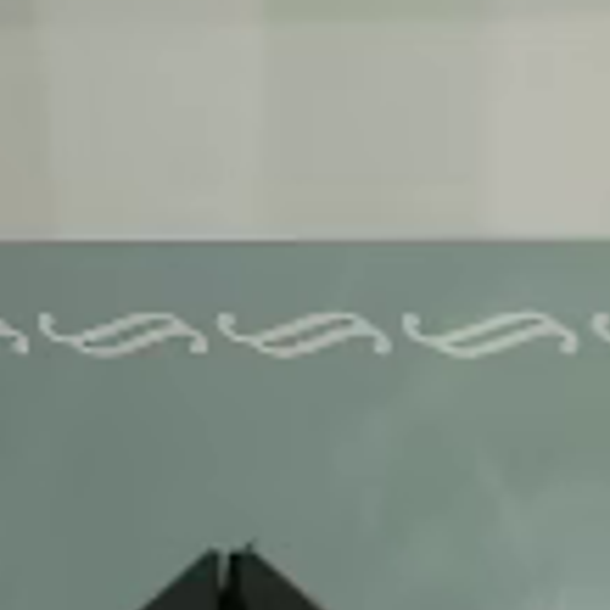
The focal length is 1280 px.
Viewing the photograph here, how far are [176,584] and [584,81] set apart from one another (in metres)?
0.127

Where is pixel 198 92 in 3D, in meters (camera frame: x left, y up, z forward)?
(0.021, 0.041, 0.247)

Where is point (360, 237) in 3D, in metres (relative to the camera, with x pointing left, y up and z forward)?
(-0.011, 0.013, 0.258)

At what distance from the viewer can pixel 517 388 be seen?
270mm

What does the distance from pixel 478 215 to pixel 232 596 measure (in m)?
0.109

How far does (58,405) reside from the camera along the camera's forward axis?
0.894 ft

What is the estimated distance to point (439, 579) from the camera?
0.938 feet

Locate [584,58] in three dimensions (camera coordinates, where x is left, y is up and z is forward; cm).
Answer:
(-5.2, 4.6, 24.4)

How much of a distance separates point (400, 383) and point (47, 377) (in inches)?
2.94

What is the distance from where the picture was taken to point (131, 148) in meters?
0.251

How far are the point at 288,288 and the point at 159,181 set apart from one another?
3.4cm

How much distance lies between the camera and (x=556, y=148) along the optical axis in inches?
9.87

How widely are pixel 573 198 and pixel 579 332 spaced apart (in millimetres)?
28

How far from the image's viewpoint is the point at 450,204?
10.04 inches

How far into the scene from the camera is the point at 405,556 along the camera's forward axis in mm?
285

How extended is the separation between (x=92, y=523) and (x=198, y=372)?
45 millimetres

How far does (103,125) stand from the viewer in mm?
250

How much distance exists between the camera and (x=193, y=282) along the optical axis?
0.859ft
